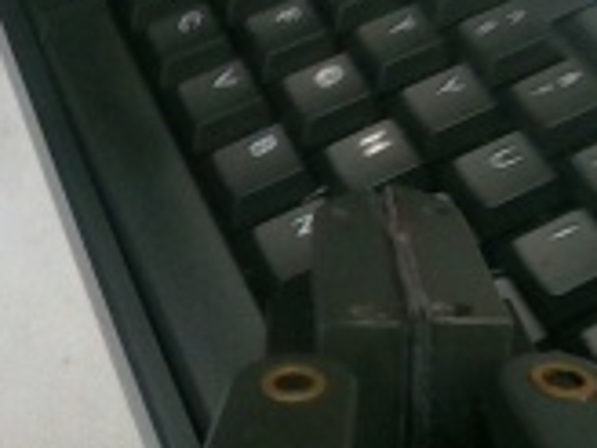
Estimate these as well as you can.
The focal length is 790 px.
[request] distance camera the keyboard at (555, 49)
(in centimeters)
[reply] Depth: 15.5 cm.
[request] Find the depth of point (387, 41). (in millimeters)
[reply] I'd estimate 159 mm.
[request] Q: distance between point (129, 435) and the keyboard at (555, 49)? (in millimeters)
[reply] Somewhere around 109 mm.
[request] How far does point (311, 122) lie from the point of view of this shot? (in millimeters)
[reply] Its depth is about 150 mm.
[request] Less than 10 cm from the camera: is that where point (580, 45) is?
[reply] No.
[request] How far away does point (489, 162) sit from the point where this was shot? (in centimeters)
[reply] Somewhere near 14.1 cm.
